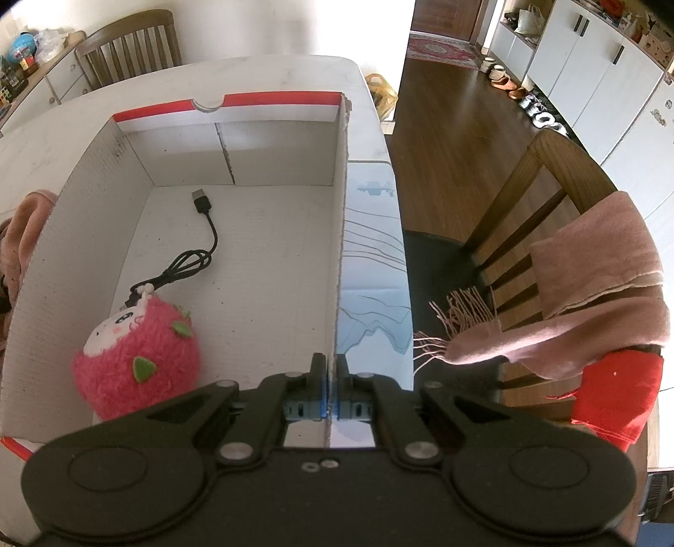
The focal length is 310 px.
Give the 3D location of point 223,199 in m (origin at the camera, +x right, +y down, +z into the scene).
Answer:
(-0.105, -0.084, 0.282)

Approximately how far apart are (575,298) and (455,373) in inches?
10.30

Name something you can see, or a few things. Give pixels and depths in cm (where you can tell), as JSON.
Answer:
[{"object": "fuzzy pink plush toy", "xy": [139, 366], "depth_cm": 14.6}, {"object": "black USB cable", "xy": [190, 253]}, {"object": "open cardboard box", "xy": [253, 261], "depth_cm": 25.7}]

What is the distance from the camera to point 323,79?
0.38m

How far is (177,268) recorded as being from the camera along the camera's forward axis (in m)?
0.24

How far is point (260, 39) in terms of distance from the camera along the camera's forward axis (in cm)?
87.0

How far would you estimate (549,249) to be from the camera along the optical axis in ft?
1.30

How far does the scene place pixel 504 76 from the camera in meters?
1.66

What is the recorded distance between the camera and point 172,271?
23.3 centimetres

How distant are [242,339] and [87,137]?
1.430 ft

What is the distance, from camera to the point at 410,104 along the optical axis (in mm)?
1495

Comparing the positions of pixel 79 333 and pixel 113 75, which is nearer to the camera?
pixel 79 333

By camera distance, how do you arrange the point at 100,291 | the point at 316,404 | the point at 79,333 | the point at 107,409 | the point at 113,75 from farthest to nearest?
1. the point at 113,75
2. the point at 100,291
3. the point at 79,333
4. the point at 107,409
5. the point at 316,404

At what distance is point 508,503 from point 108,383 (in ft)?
0.61

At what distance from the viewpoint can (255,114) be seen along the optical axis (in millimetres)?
209

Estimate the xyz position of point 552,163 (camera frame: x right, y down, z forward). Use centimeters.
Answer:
(33.8, -19.1, 36.8)

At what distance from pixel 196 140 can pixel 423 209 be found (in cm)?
108.4

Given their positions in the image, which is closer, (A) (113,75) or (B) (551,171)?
(B) (551,171)
